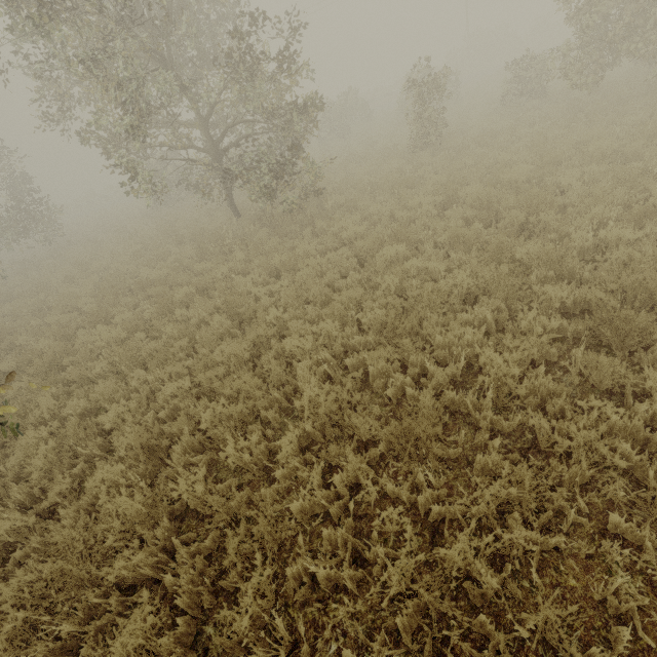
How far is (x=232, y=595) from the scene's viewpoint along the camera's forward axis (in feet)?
10.8

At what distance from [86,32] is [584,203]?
11562 millimetres

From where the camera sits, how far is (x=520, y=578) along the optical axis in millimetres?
2773

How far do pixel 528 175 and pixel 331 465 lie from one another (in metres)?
9.13

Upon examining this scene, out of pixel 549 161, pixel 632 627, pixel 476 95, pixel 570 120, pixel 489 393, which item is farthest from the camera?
pixel 476 95

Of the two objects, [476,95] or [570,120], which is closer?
[570,120]

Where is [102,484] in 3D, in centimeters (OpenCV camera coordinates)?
(-295, 203, 429)

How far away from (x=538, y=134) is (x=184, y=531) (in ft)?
43.3

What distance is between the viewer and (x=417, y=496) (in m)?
3.53

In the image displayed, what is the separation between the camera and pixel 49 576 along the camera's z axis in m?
3.30

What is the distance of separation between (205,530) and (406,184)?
33.9ft

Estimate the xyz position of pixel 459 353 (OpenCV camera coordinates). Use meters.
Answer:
(1.87, 0.36, 4.69)

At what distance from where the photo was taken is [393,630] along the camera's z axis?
108 inches

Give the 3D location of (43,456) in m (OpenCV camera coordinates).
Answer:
(-4.32, 1.94, 4.98)

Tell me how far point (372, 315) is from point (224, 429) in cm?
293

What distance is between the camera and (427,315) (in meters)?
5.44

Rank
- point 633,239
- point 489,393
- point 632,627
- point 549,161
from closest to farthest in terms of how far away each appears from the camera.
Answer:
point 632,627
point 489,393
point 633,239
point 549,161

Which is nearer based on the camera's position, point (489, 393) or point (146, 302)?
point (489, 393)

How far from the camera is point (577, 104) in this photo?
41.1 ft

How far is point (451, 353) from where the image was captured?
480cm
